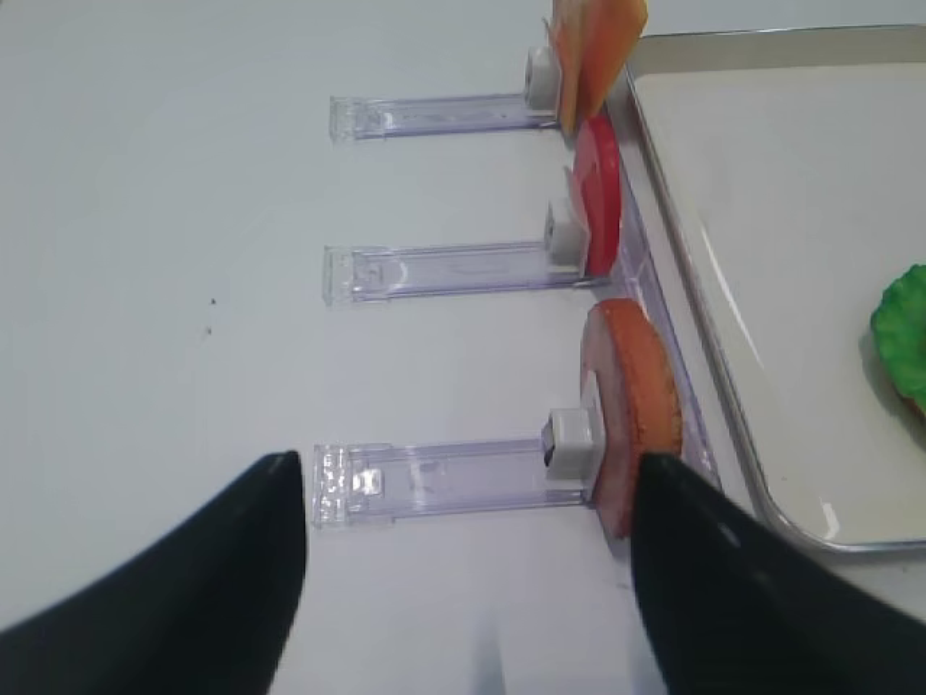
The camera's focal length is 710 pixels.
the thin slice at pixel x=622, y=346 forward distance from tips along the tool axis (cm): 13.6
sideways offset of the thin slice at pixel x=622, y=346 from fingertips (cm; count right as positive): +5.9
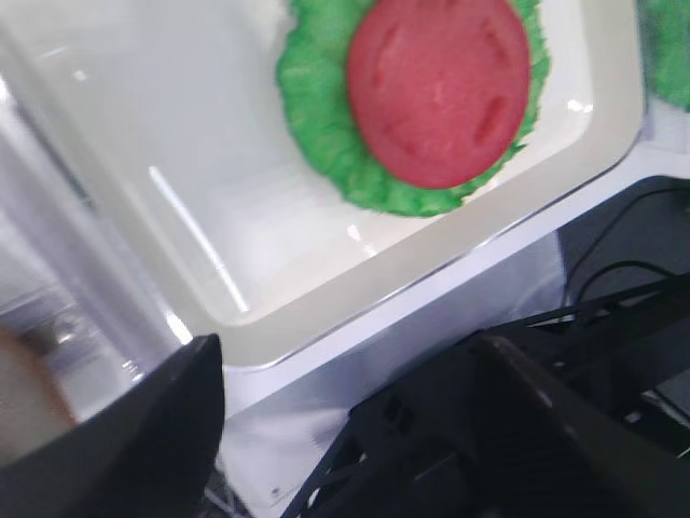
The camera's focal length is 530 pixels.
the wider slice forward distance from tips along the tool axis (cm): 10.4
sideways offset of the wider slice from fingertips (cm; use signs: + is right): +3.5
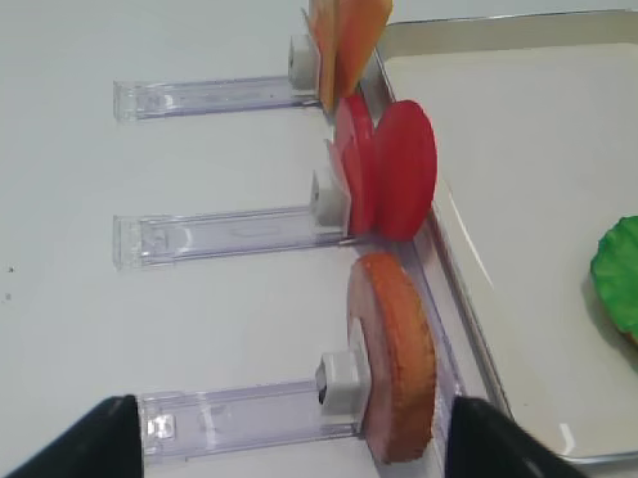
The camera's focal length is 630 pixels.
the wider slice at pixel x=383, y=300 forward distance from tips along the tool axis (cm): 13.8
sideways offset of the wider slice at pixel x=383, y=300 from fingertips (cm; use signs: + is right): +4.0
